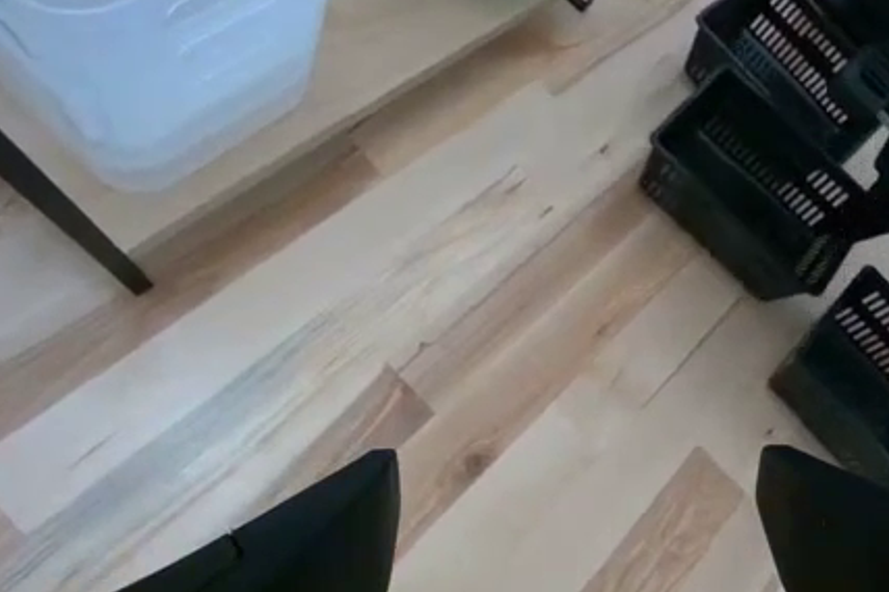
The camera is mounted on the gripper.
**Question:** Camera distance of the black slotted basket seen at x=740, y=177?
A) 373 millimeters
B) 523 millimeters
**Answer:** B

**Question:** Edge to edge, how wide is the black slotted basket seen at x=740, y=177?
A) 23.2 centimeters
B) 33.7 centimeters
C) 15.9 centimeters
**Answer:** C

